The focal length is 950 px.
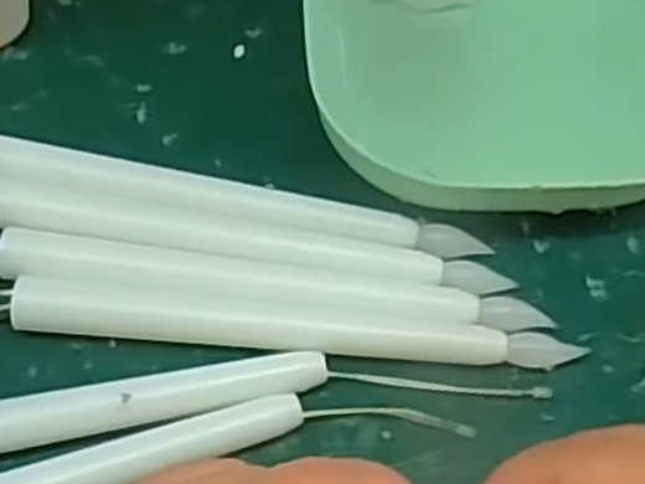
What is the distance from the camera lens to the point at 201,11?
0.382m

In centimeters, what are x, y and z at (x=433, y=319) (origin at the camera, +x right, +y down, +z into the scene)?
(3.4, 2.4, 29.9)

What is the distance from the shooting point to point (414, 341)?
11.63 inches

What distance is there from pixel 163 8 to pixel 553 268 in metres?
0.186

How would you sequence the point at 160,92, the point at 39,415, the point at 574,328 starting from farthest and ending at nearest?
the point at 160,92, the point at 574,328, the point at 39,415

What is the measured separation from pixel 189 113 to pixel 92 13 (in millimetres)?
68

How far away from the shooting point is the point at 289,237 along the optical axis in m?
0.313

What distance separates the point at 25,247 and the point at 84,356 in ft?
0.132

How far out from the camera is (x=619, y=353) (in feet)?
1.000

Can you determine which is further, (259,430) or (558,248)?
(558,248)

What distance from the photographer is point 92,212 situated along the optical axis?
0.312m

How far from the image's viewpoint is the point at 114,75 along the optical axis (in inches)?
14.28

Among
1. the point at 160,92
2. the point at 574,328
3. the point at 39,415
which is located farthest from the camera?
the point at 160,92

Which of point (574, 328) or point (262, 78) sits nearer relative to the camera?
point (574, 328)

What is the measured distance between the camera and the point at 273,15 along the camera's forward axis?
0.378m

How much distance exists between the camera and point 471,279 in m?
0.308

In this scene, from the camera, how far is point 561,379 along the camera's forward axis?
298 mm

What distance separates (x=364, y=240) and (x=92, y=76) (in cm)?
12.8

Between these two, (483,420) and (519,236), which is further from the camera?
(519,236)

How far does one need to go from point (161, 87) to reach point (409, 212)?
0.359ft

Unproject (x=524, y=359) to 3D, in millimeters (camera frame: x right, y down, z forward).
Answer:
(62, 37, 298)

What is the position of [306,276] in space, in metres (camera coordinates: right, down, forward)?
(-0.005, 0.011, 0.305)
